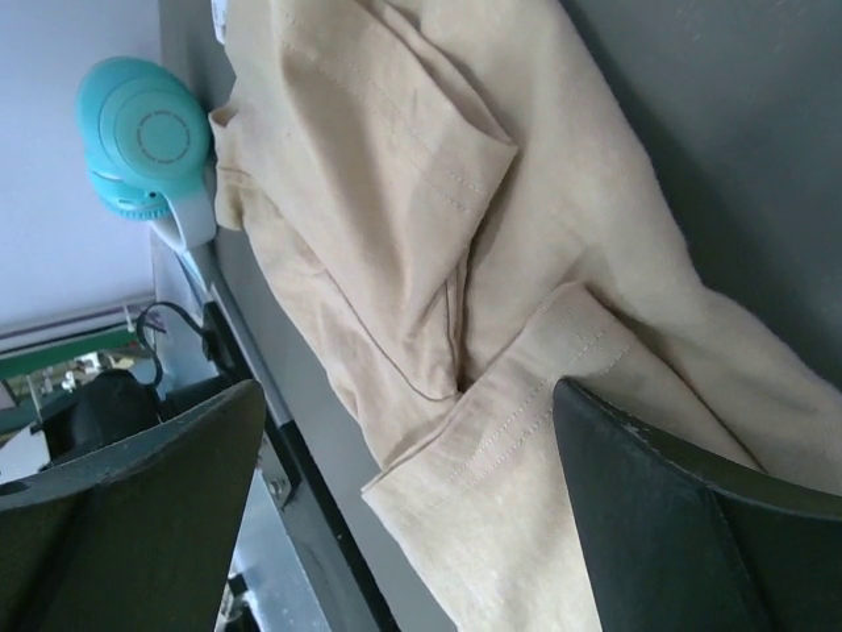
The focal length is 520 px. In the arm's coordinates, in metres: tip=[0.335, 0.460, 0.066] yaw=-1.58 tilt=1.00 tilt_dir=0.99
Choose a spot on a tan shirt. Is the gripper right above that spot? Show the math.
Tan shirt: at (437, 178)
Spot straight below the gripper: (500, 355)
Error right in the image ≈ -0.018 m
Error up in the image ≈ 0.056 m
Image right, in the arm's axes = (cos(yaw), sin(yaw)) = (cos(-1.58), sin(-1.58)) = (-0.009, -1.000)
Image up, in the arm's axes = (-sin(yaw), cos(yaw)) = (1.000, -0.009)
Move = error right × image right + error up × image up = -0.018 × (-0.009, -1.000) + 0.056 × (1.000, -0.009) = (0.056, 0.017) m
Target = tip + move = (0.335, 0.460) + (0.056, 0.017) = (0.391, 0.477) m
Distance to move = √(0.056² + 0.017²) = 0.059 m
Lined up (within 0.02 m)? 0.059 ≥ 0.02, so no
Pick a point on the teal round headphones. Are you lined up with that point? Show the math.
Teal round headphones: at (141, 121)
Spot straight below the gripper: (500, 355)
Error right in the image ≈ -0.282 m
Error up in the image ≈ 0.064 m
Image right, in the arm's axes = (cos(yaw), sin(yaw)) = (cos(-1.58), sin(-1.58)) = (-0.009, -1.000)
Image up, in the arm's axes = (-sin(yaw), cos(yaw)) = (1.000, -0.009)
Move = error right × image right + error up × image up = -0.282 × (-0.009, -1.000) + 0.064 × (1.000, -0.009) = (0.067, 0.281) m
Target = tip + move = (0.335, 0.460) + (0.067, 0.281) = (0.402, 0.741) m
Distance to move = √(0.067² + 0.281²) = 0.289 m
Lined up (within 0.02 m)? 0.289 ≥ 0.02, so no
